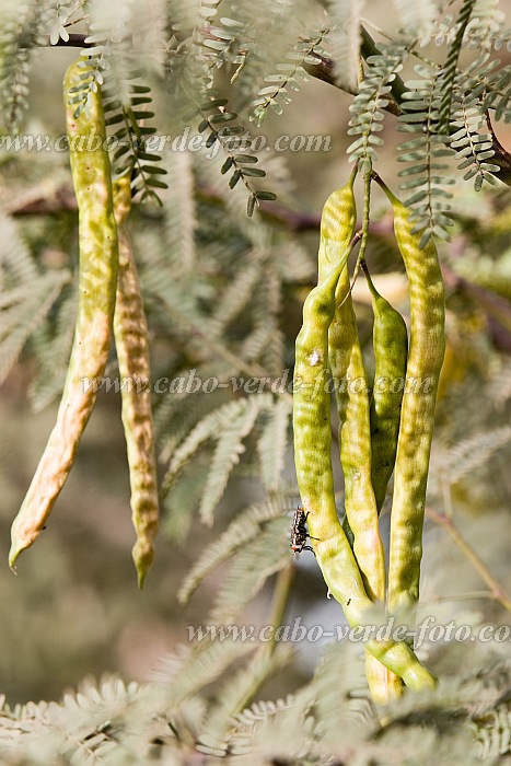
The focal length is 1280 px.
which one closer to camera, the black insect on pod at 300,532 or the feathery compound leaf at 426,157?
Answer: the feathery compound leaf
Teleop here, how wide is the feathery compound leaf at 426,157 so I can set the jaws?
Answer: 1.2cm
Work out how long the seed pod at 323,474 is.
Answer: 10.8cm
